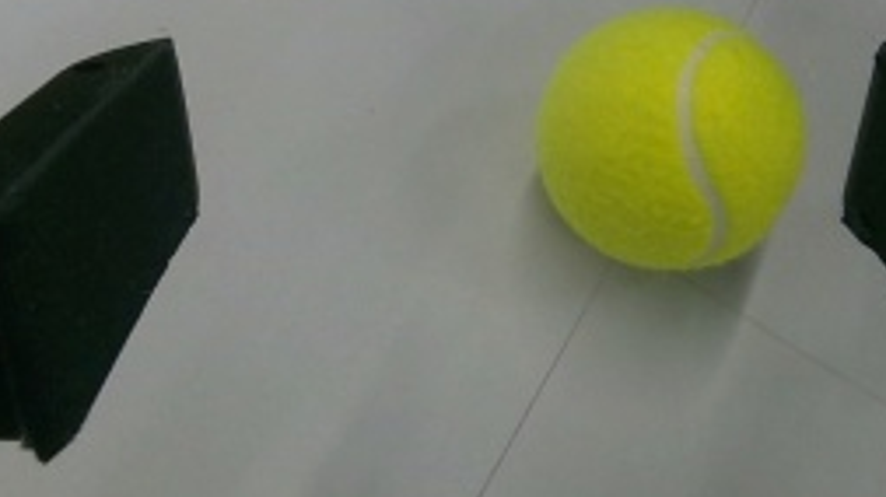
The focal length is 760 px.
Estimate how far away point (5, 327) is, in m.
0.065
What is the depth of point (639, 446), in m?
0.191
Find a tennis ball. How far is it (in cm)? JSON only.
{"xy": [670, 110], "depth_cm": 16.6}
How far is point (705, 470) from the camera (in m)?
0.190
